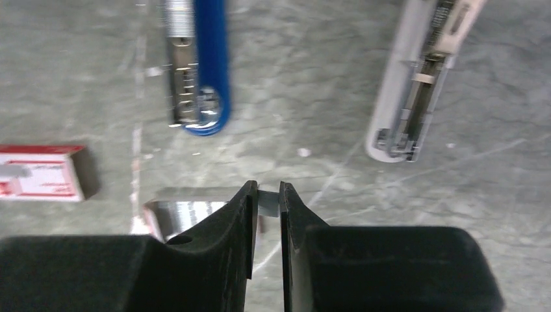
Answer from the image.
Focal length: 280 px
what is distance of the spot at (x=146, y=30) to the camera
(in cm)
17.5

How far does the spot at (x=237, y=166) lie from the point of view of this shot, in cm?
20.2

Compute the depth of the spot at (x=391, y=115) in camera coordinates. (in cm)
17.9

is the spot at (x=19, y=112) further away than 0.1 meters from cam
Yes.

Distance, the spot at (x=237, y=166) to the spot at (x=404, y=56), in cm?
12.8

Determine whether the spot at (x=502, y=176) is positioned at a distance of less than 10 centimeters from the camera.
No.

